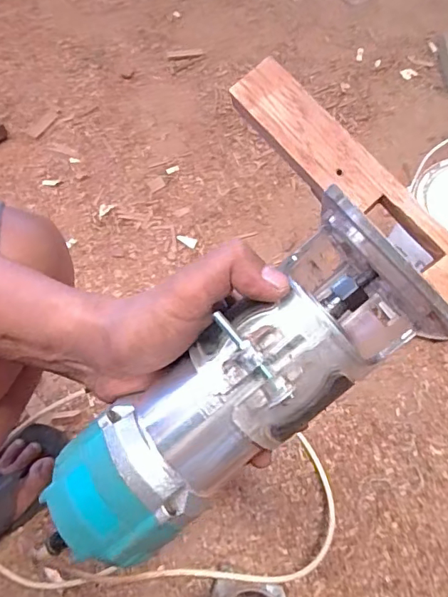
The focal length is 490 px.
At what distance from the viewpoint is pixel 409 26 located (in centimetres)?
120.2

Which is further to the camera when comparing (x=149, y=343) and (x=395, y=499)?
(x=395, y=499)

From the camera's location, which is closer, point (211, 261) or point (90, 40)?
point (211, 261)

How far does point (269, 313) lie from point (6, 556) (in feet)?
1.777

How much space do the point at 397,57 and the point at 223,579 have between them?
1097mm

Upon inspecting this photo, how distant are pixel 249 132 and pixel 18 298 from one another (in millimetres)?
780

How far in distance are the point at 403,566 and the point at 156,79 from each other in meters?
0.981

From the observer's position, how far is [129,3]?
46.76 inches

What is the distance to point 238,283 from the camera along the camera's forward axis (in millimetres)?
224

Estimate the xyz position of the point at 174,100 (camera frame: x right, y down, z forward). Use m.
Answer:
(-0.106, -0.425, 1.004)

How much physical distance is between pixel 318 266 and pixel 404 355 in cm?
52.8

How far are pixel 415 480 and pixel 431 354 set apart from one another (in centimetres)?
18.9

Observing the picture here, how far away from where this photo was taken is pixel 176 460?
0.818 feet

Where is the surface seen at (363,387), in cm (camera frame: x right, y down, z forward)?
(20.3, 12.6, 72.5)

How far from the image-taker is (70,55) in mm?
1066

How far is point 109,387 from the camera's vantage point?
0.871ft

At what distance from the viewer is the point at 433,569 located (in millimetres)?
605

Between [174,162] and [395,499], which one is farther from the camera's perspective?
[174,162]

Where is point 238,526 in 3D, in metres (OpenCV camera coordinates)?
(0.017, 0.278, 0.621)

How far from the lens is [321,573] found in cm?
60.0

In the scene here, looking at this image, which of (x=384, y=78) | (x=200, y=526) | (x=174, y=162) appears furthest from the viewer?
(x=384, y=78)

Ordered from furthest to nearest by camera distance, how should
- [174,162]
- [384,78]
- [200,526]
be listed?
[384,78]
[174,162]
[200,526]

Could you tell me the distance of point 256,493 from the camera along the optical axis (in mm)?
637
